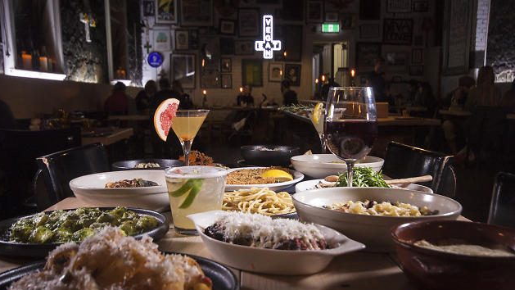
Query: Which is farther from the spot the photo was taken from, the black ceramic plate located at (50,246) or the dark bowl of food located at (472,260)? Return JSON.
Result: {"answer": "black ceramic plate"}
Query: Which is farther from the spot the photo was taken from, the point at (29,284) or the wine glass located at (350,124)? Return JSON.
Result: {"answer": "wine glass located at (350,124)"}
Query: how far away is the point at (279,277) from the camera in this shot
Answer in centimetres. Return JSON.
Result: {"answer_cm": 65.5}
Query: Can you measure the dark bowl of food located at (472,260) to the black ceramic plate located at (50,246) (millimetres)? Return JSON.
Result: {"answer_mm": 537}
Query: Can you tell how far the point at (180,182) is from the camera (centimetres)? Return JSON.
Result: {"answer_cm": 80.2}
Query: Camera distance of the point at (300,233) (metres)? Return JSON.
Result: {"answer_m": 0.641}
